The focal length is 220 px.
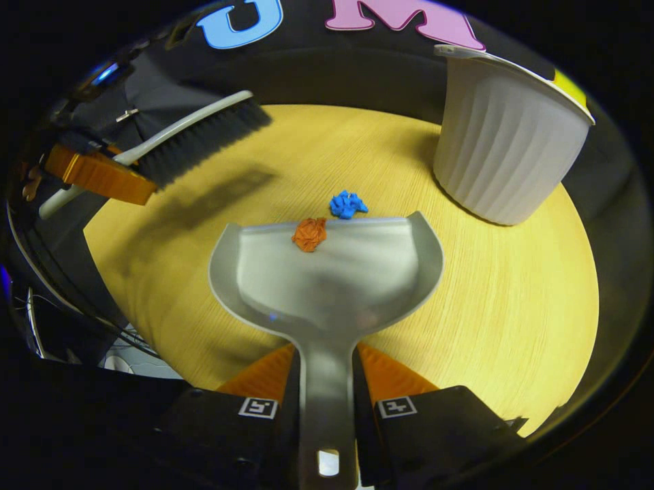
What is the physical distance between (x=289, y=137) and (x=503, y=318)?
1.597 ft

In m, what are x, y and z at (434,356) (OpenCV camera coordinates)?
(0.099, 0.114, 0.156)

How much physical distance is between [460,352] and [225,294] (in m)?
0.22

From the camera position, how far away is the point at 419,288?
0.16m

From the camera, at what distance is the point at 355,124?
0.41 metres

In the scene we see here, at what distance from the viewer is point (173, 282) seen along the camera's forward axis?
22.8cm

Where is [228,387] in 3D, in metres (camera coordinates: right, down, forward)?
(-0.049, 0.080, 0.077)

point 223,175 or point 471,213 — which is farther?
point 223,175

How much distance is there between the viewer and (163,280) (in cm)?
23.1

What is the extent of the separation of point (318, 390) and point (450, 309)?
154mm

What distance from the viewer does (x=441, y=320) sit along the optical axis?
0.17 metres

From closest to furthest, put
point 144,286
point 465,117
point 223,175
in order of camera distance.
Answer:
point 465,117 < point 144,286 < point 223,175

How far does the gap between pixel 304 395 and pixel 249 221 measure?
241 mm

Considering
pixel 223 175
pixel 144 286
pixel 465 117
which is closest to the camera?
pixel 465 117

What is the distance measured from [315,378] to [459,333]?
14.8 centimetres

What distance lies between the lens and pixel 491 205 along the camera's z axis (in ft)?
0.64

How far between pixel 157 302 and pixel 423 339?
315 millimetres

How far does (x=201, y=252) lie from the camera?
250 millimetres

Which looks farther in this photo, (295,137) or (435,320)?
(295,137)

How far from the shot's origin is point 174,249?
0.26m

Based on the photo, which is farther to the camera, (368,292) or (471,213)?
(471,213)

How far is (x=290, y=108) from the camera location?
512 mm

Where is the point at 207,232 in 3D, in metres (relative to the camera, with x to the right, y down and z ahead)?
(-0.165, -0.021, 0.268)
